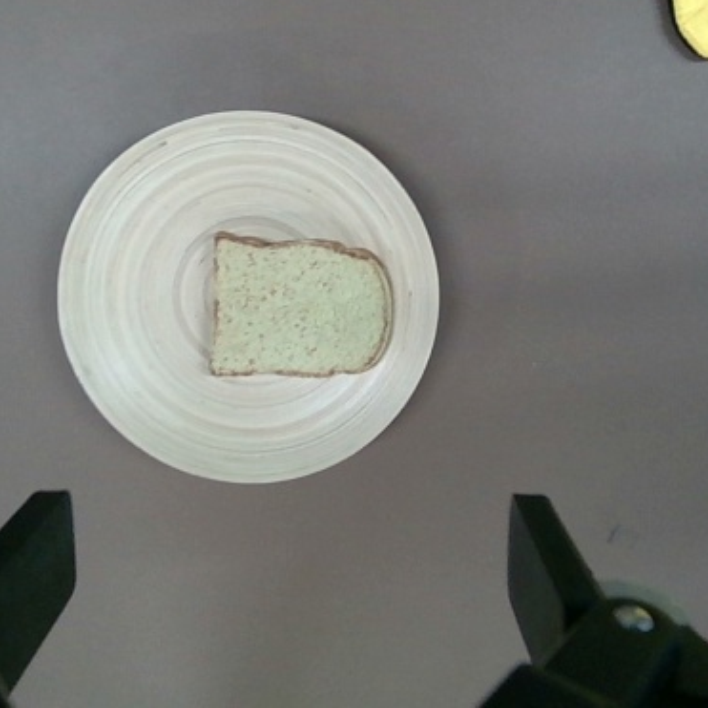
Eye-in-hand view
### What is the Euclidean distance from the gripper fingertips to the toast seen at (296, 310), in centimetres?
43.4

